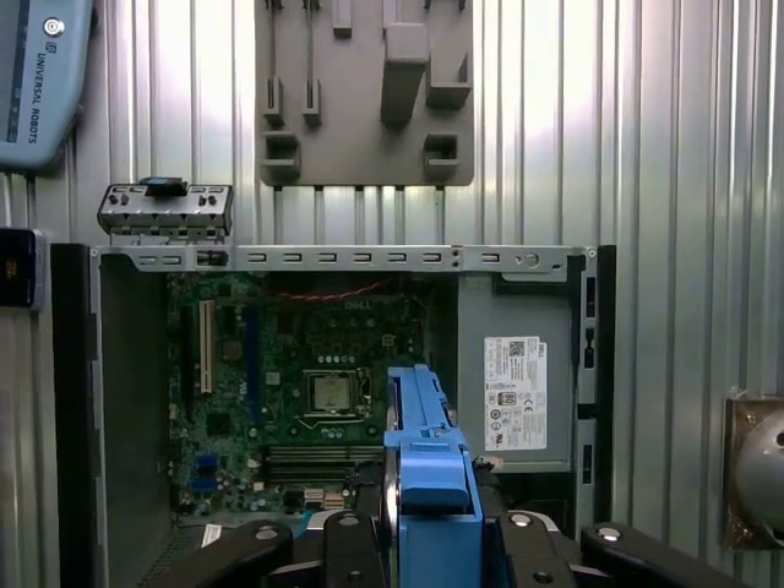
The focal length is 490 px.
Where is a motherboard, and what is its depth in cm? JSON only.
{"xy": [278, 392], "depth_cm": 46.0}
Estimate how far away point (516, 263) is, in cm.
31.0
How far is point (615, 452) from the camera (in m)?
0.49
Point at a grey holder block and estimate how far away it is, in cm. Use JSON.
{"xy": [407, 55], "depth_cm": 33.0}
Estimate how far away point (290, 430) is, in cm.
46.1
